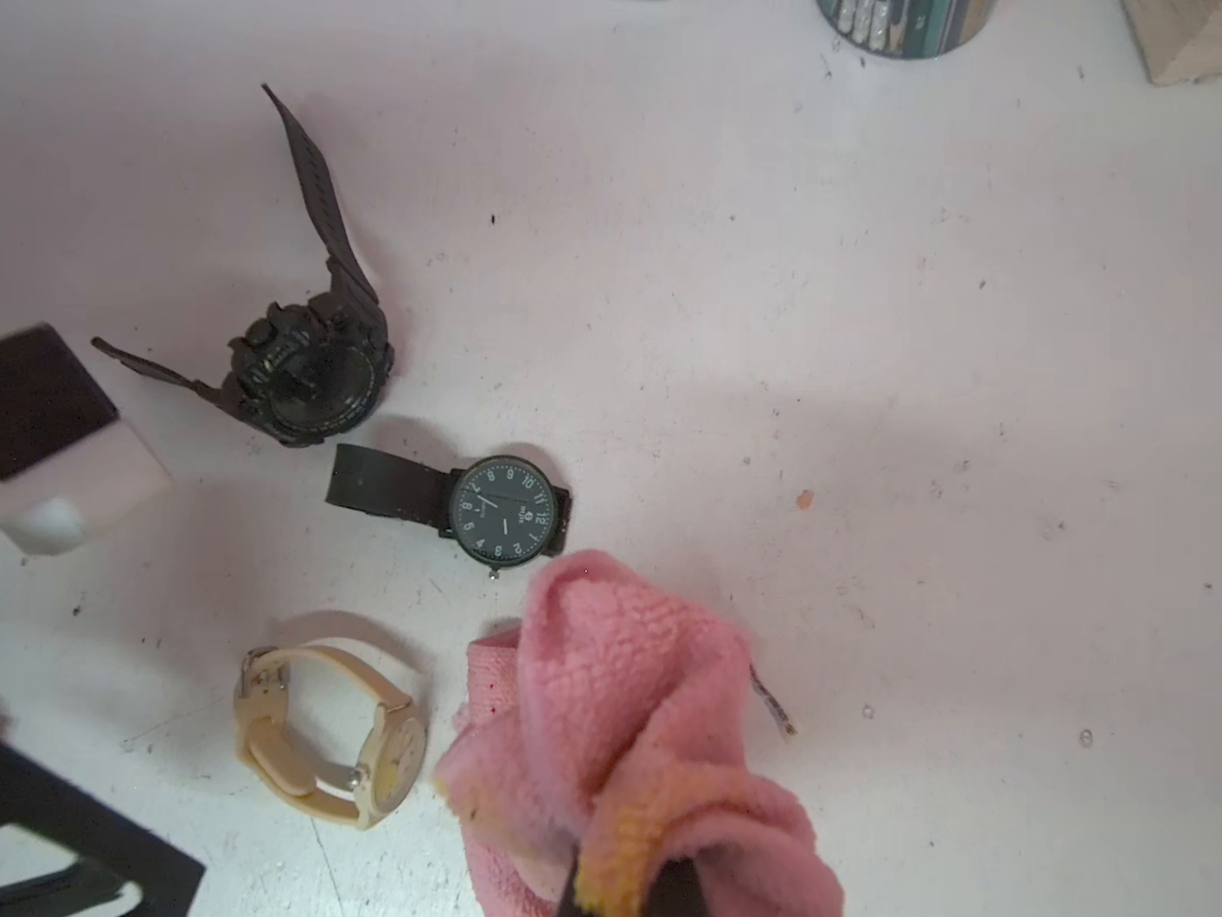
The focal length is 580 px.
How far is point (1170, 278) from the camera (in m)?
0.24
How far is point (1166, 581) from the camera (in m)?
0.22
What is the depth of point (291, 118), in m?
0.26
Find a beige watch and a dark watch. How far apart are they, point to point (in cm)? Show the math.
Beige watch: at (393, 751), depth ≈ 20.1 cm
Dark watch: at (496, 506), depth ≈ 22.0 cm
Offset in the image plane ≈ 8.5 cm
Depth offset = 22.0 - 20.1 = 1.9 cm
Straight-line distance = √(offset in the image plane² + depth offset²) = √(8.5² + 1.9²) = 8.7 cm
